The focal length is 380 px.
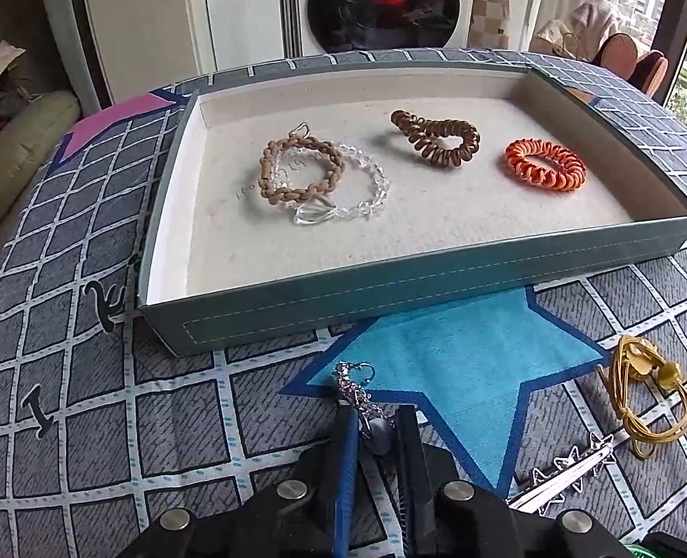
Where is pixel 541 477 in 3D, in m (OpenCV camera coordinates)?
(0.068, 0.068, 0.106)

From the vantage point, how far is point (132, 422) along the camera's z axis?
5.02 inches

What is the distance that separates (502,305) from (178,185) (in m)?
0.17

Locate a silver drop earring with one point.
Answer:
(364, 407)

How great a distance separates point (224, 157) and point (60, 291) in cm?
13.5

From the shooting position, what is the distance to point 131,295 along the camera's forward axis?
167 mm

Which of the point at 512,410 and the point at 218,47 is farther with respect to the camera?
the point at 218,47

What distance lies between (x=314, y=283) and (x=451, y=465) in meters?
0.07

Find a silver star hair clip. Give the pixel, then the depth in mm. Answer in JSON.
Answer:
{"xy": [571, 471], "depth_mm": 101}

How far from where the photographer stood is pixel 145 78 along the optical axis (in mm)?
797

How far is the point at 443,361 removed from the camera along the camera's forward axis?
5.52 inches

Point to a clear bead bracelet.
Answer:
(367,194)

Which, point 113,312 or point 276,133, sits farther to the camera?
point 276,133

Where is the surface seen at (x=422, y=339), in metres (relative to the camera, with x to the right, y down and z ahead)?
(0.031, 0.024, 0.147)

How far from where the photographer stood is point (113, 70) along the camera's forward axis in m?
0.75

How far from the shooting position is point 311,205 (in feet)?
0.64

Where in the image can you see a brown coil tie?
(438, 138)

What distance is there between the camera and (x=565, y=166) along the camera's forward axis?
0.22 m

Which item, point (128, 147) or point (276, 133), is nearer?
point (276, 133)

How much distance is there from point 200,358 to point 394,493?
0.300 feet

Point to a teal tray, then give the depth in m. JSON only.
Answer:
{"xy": [435, 292], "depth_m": 0.148}

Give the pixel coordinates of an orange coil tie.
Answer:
[546,166]

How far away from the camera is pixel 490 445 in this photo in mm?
117
